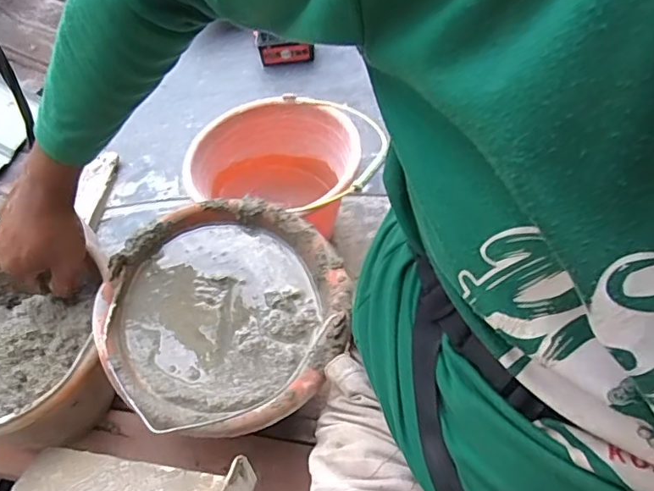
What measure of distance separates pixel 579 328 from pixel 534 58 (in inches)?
4.36

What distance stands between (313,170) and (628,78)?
34.41 inches

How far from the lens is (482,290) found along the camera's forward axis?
0.24 m

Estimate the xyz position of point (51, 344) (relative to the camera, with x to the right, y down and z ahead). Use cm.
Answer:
(-27.5, 9.8, 47.8)

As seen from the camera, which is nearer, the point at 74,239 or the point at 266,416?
the point at 266,416

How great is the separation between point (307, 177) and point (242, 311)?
546 mm

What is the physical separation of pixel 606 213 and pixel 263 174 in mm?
866

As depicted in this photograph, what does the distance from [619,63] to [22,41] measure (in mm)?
2359

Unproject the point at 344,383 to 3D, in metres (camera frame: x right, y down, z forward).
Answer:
(0.012, 0.115, 0.428)

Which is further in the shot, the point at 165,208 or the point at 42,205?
the point at 165,208

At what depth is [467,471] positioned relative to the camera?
30.3 centimetres

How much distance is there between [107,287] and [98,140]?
0.463 feet

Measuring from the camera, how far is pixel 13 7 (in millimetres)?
2106

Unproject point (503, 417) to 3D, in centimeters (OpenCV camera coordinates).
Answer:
(9.0, 9.1, 28.4)

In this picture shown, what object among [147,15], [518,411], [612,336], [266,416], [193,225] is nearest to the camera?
[612,336]

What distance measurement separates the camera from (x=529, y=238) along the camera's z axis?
0.23m

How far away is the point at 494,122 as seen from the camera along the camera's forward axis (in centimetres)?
20.1

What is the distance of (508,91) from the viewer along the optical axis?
0.20 meters

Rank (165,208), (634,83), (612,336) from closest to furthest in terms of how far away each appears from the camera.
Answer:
(634,83), (612,336), (165,208)

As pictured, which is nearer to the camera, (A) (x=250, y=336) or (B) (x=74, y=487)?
(B) (x=74, y=487)

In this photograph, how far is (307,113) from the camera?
971 millimetres

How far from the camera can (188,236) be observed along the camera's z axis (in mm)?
563

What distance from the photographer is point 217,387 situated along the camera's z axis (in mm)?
463
